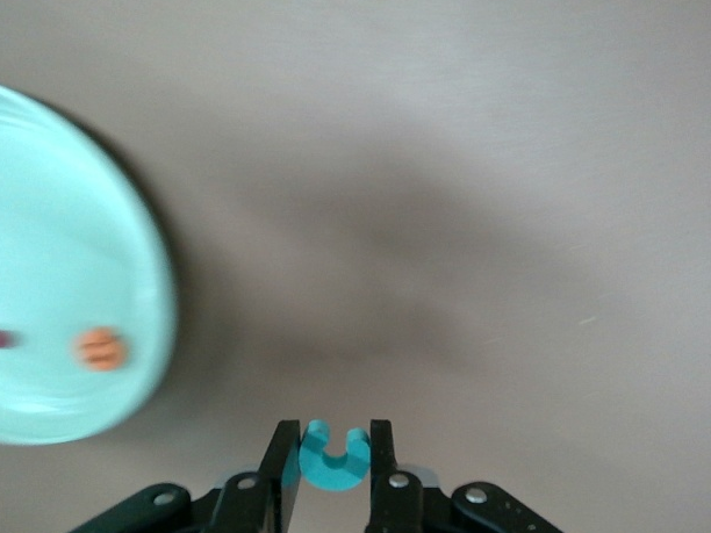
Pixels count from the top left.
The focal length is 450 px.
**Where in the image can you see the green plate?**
(150,283)

